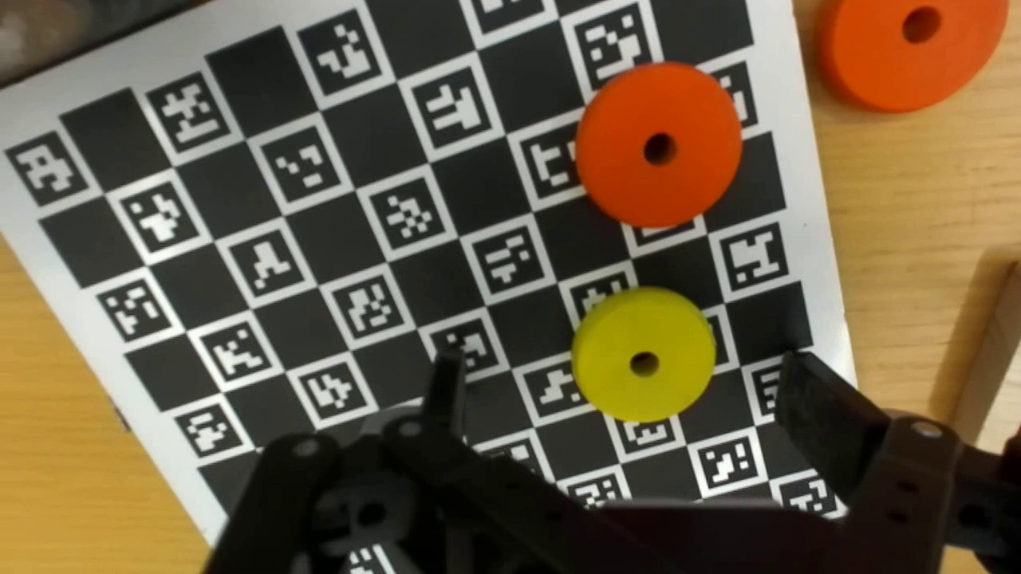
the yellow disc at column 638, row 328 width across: 4cm
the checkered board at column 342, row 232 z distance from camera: 15cm
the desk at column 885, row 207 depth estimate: 15cm
